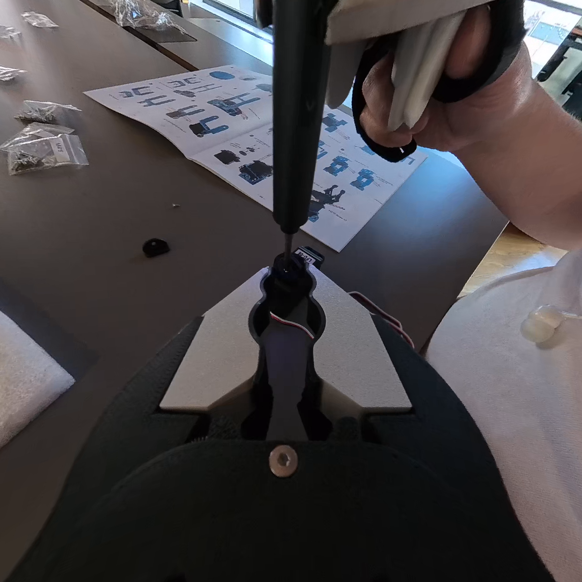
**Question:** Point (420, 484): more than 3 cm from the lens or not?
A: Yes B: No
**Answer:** A

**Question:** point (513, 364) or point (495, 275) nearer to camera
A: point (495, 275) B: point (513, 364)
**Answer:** B

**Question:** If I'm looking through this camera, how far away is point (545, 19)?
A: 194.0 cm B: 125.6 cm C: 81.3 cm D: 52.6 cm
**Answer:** A

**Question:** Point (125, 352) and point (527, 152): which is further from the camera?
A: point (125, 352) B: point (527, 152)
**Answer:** B

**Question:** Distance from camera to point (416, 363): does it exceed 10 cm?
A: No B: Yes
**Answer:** A

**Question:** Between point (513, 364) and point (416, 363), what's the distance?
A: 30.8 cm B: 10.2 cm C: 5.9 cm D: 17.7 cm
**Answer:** B

